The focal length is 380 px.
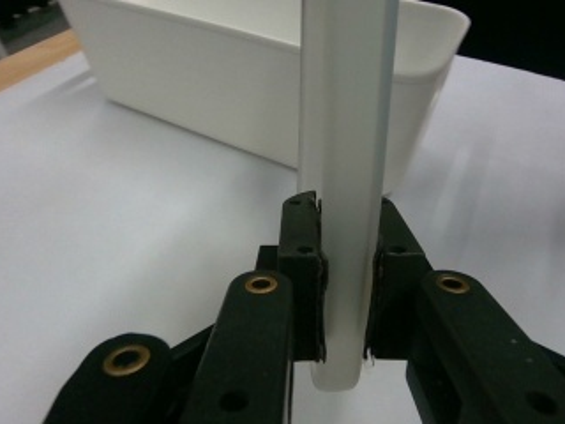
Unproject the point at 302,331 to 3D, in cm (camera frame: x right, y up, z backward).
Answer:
(0.4, -2.5, -8.1)

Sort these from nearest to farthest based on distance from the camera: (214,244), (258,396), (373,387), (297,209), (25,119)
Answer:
(258,396) < (297,209) < (373,387) < (214,244) < (25,119)

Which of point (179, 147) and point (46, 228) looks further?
point (179, 147)

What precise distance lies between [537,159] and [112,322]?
31.2cm

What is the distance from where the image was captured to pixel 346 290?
0.079 meters

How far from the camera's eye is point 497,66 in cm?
38.6

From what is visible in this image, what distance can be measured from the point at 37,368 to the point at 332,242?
177 mm

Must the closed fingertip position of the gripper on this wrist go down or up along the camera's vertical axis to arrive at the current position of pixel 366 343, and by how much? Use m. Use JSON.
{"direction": "down", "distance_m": 0.022}

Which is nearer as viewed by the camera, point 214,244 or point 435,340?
point 435,340

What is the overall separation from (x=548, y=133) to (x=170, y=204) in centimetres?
30.6

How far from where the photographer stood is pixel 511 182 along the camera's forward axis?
26.8 centimetres

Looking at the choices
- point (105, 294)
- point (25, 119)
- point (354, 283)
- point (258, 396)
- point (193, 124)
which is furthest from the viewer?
point (25, 119)

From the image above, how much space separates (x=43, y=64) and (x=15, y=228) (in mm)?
263

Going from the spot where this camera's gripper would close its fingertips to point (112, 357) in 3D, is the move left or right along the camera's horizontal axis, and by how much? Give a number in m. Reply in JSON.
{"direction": "left", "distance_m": 0.041}

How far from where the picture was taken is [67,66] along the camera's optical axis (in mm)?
376

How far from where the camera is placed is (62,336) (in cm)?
19.2

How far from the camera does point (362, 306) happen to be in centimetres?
8.0

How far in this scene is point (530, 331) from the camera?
0.192 metres

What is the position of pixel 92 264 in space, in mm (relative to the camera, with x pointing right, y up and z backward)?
(-108, -30, -222)

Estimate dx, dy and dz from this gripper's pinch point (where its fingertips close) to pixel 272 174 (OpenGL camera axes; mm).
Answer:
(-22, 33, -159)

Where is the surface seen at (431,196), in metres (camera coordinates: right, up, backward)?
(0.103, 0.010, -0.258)

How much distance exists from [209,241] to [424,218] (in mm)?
138

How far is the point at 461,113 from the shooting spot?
1.071 feet

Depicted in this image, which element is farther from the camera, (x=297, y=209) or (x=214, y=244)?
(x=214, y=244)

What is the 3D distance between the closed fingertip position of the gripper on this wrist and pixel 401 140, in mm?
124

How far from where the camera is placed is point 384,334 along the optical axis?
81 millimetres

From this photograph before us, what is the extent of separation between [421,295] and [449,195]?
0.688 feet
